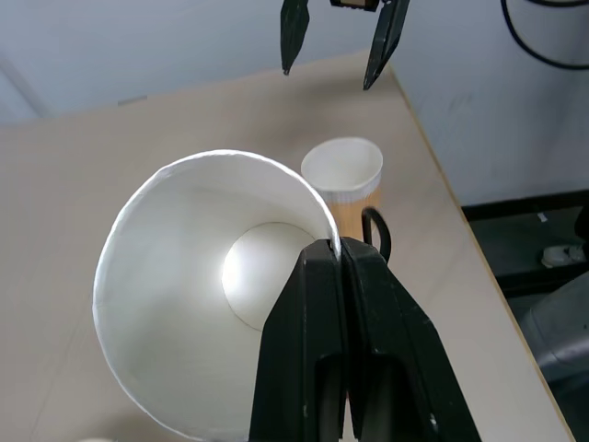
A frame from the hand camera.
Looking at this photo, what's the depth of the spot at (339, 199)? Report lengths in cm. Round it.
31 cm

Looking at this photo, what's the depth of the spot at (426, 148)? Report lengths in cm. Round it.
43 cm

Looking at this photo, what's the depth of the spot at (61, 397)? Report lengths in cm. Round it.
31 cm

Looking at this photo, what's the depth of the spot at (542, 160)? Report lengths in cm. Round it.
96 cm

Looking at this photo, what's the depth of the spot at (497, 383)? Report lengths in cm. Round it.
26 cm

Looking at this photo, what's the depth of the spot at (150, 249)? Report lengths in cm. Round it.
12 cm

